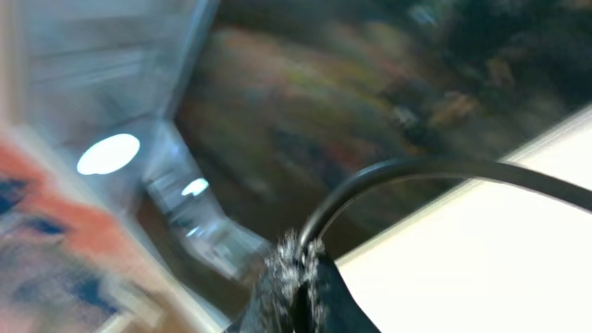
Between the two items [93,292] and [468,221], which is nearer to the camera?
[468,221]

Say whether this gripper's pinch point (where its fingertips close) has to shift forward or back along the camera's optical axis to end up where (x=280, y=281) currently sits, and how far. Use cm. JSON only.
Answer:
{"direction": "back", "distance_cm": 2.5}

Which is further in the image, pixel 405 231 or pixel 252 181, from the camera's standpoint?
pixel 252 181

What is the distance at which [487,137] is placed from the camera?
456mm

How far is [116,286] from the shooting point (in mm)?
843

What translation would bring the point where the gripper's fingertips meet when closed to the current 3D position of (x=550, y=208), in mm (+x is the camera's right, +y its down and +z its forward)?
(280, 12, 228)

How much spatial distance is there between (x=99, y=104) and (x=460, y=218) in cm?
98.5

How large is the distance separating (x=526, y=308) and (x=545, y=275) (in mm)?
58

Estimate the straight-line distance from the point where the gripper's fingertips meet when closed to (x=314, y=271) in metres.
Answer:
0.02

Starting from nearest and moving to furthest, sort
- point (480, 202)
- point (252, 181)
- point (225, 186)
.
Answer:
point (480, 202), point (252, 181), point (225, 186)

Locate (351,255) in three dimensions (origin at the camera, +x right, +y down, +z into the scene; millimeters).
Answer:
(101, 158, 522)

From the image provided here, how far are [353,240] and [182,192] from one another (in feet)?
1.69

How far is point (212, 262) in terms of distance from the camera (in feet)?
2.78

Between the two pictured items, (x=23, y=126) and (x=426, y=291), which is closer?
(x=426, y=291)

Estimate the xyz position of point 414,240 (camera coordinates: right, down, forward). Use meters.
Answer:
(0.176, 0.108, 0.433)

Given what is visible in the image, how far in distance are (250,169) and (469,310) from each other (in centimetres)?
48.7

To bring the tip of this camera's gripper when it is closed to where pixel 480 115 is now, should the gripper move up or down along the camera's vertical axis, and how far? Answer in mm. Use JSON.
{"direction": "up", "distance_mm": 111}

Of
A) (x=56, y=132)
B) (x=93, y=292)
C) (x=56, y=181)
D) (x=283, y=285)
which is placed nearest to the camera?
(x=283, y=285)

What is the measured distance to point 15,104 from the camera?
0.88 m

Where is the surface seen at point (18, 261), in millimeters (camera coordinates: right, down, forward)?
(-691, 242, 747)

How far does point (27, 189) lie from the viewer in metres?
0.85

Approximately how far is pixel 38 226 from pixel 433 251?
980 millimetres

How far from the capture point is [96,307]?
0.79 metres

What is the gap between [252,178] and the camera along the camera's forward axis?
2.303 feet

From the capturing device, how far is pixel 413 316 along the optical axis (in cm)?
47.5

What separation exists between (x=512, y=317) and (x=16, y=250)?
3.484ft

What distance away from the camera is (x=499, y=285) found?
1.248 feet
